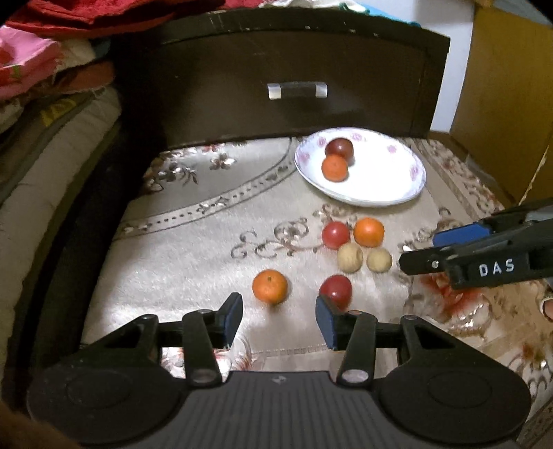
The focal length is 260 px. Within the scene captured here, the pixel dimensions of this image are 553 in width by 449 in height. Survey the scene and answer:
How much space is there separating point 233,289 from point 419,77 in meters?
0.443

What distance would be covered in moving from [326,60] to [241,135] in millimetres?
187

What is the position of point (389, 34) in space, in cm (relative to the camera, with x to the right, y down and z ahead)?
(16.9, -31.4, 27.1)

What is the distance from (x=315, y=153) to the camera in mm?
360

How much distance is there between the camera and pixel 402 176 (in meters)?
0.327

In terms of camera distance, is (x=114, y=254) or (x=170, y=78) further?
(x=170, y=78)

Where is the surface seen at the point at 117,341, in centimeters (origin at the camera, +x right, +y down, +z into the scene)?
(-5.6, 3.6, 7.2)

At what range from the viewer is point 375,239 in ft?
0.830

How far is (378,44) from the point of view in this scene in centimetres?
28.9

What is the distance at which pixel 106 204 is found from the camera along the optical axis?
27.9 cm

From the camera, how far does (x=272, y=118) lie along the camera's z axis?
384mm

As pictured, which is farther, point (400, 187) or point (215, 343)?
point (400, 187)

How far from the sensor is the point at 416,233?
274mm

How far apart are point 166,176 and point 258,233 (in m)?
0.189

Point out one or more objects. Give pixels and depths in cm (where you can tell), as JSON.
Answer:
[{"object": "yellow cabinet", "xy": [511, 96]}, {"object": "orange", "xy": [334, 168], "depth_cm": 31.3}, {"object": "red tomato", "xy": [335, 235], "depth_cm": 25.4}, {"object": "white floral plate", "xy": [380, 188], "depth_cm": 31.9}, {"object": "metal handle", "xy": [297, 91], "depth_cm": 33.5}, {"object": "patterned cloth", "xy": [194, 249], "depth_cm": 26.8}]

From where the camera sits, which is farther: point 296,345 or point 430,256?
point 296,345

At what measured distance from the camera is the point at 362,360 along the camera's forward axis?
6.6 cm

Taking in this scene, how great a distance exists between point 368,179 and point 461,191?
0.529 ft
